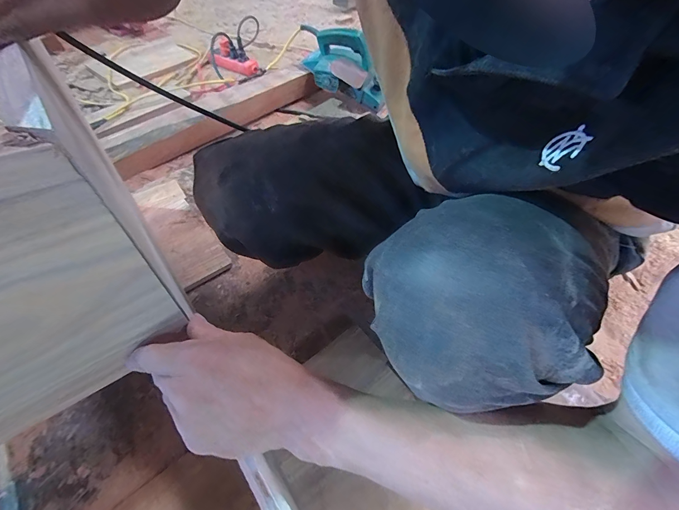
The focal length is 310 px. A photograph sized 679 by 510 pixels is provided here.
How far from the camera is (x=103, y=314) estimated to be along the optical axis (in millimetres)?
218

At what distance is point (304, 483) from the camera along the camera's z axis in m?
0.40

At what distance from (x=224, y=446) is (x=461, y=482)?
162mm

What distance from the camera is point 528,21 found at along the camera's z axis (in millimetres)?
167

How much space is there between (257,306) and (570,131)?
1.672ft

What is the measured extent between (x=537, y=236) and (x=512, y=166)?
0.05m

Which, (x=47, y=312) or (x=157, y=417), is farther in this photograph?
(x=157, y=417)

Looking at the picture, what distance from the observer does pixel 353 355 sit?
50.4 centimetres

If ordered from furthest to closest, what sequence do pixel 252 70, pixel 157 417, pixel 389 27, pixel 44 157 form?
1. pixel 252 70
2. pixel 157 417
3. pixel 389 27
4. pixel 44 157

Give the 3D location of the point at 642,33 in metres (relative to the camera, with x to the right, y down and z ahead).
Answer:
(0.112, -0.082, 0.115)

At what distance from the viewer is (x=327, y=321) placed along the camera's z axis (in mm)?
549

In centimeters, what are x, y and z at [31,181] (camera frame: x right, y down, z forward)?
(-14.1, -3.4, 14.3)

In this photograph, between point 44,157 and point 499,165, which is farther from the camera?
point 499,165

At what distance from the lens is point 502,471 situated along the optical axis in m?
0.18

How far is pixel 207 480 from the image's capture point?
40.3 centimetres

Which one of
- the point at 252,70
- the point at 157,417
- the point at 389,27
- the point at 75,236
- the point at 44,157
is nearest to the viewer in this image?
the point at 44,157

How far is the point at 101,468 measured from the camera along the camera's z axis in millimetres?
415

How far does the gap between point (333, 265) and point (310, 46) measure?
3.032 feet

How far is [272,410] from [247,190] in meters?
0.20

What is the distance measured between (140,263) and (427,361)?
191 millimetres

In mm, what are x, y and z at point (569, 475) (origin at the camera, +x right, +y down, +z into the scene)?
(126, 121, 171)

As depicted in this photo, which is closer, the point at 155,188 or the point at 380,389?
the point at 380,389

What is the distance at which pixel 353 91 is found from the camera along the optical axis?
876 mm
